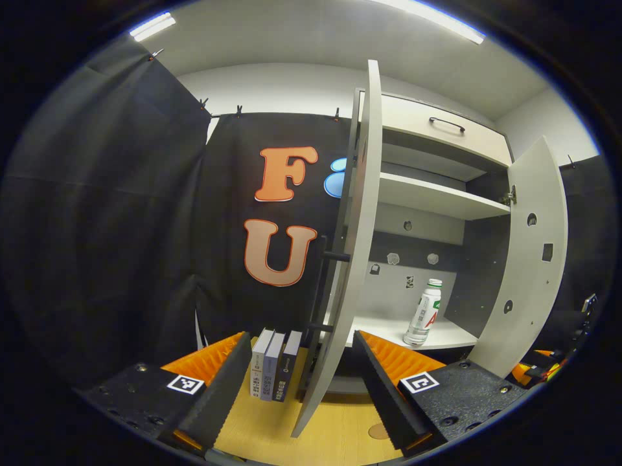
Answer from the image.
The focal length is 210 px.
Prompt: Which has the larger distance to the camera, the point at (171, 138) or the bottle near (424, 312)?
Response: the point at (171, 138)

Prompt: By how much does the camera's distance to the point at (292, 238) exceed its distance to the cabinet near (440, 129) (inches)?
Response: 17.7 inches

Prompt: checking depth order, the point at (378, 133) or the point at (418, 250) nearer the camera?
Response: the point at (378, 133)

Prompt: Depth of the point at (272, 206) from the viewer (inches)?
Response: 35.6 inches

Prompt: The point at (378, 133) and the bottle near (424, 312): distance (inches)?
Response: 17.9 inches

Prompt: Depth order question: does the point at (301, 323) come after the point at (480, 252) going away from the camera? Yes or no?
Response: yes

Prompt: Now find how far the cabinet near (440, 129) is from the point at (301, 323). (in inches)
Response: 39.1 inches

